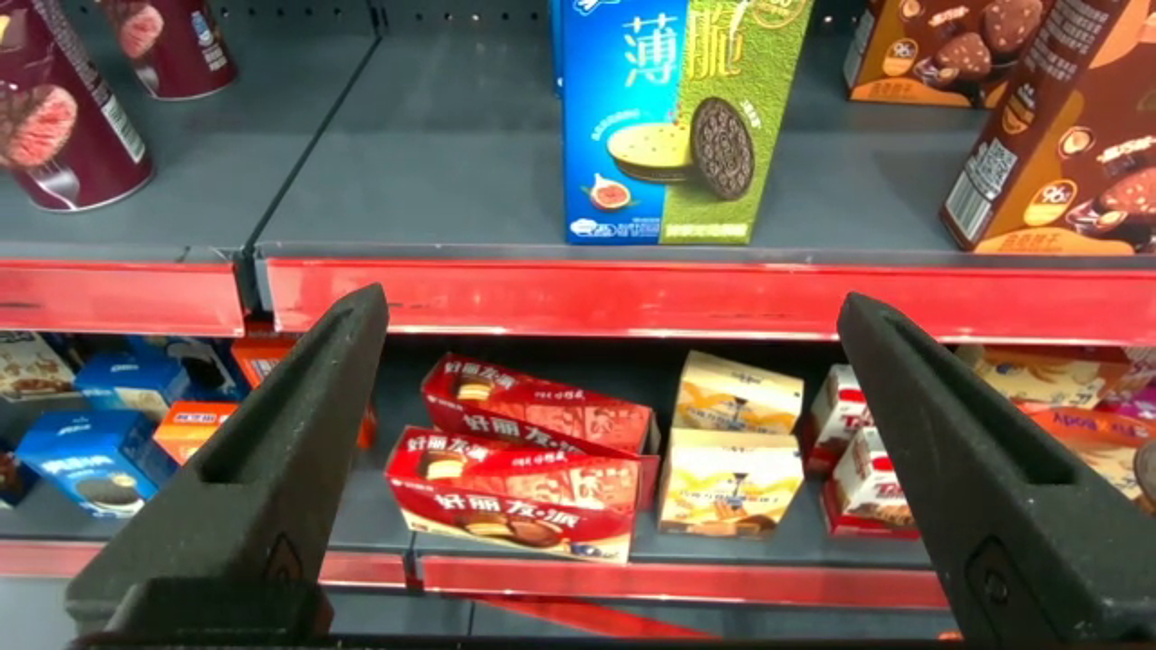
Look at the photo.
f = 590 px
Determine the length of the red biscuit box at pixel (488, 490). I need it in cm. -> 23.1 centimeters.
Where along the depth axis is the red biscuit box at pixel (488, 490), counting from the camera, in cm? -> Approximately 54.0 centimeters.
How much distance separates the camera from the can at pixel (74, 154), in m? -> Its depth is about 0.317 meters.
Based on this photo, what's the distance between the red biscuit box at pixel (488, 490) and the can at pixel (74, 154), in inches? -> Close to 15.0 inches.
